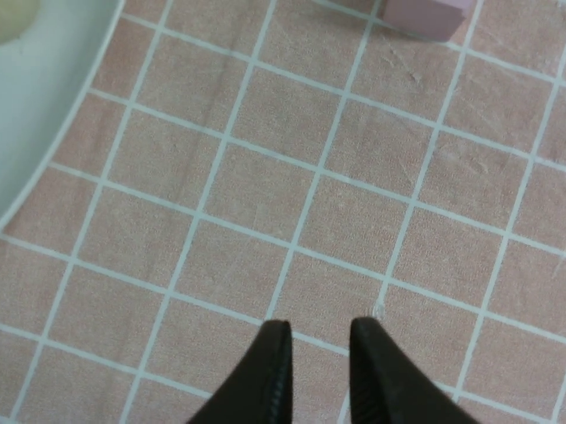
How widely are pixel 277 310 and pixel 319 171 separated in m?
0.07

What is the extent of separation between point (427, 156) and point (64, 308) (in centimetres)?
19.2

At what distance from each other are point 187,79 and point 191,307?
0.370 feet

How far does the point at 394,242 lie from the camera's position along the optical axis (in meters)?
0.26

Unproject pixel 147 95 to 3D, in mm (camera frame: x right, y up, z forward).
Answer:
(-67, 58, 266)

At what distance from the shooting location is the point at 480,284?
0.866 feet

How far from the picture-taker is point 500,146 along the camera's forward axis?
10.60 inches

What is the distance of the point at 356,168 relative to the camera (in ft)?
0.87

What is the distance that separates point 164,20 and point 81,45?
42 mm

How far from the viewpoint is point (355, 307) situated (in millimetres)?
262

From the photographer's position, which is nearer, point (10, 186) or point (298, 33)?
point (10, 186)

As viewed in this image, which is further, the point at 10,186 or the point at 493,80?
the point at 493,80

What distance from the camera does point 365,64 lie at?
0.27 meters

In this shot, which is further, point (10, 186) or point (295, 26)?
point (295, 26)

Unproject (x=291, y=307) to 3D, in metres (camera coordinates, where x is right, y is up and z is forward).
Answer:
(0.004, -0.047, 0.261)

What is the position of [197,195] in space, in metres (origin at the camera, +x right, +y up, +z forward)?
(-0.042, 0.008, 0.263)

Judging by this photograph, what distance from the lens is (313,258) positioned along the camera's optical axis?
263 mm

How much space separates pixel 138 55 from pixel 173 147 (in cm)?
4.9

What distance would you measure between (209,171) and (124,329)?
8.7cm

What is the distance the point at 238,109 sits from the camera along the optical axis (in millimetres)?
266

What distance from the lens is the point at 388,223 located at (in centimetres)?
26.5
